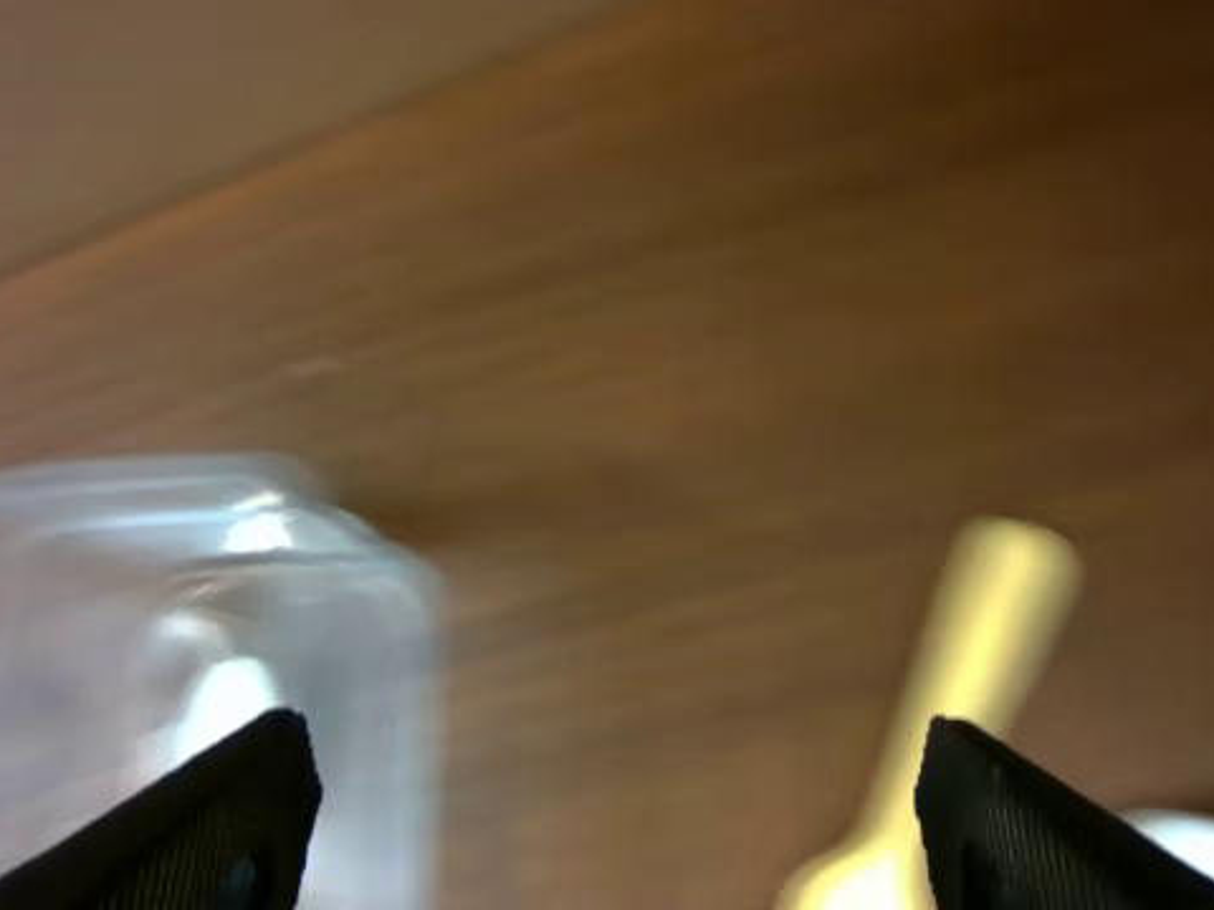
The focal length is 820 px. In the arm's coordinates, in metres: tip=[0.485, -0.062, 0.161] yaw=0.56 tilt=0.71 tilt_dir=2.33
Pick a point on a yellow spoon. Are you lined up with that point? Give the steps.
Yellow spoon: at (1002, 607)
Spot straight below the gripper: (707, 706)
Error right in the picture: about 0.090 m
Error up in the picture: about 0.030 m
Picture right, in the arm's axes = (cos(yaw), sin(yaw)) = (cos(0.56), sin(0.56)) = (0.847, 0.531)
Picture up, in the arm's axes = (-sin(yaw), cos(yaw)) = (-0.531, 0.847)
Move = error right * picture right + error up * picture up = 0.090 * (0.847, 0.531) + 0.030 * (-0.531, 0.847) = (0.060, 0.073) m
Goal = tip + move = (0.485, -0.062) + (0.060, 0.073) = (0.545, 0.011) m
Distance to move = sqrt(0.060^2 + 0.073^2) = 0.094 m
Lined up (within 0.02 m)? 0.094 >= 0.02, so no
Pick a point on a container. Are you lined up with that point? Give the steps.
Container: at (102, 605)
Spot straight below the gripper: (707, 706)
Error right in the picture: about -0.221 m
Error up in the picture: about 0.032 m
Picture right, in the arm's axes = (cos(yaw), sin(yaw)) = (cos(0.56), sin(0.56)) = (0.847, 0.531)
Picture up, in the arm's axes = (-sin(yaw), cos(yaw)) = (-0.531, 0.847)
Move = error right * picture right + error up * picture up = -0.221 * (0.847, 0.531) + 0.032 * (-0.531, 0.847) = (-0.204, -0.090) m
Goal = tip + move = (0.485, -0.062) + (-0.204, -0.090) = (0.281, -0.152) m
Distance to move = sqrt((-0.204)^2 + (-0.090)^2) = 0.223 m
Lined up (within 0.02 m)? 0.223 >= 0.02, so no
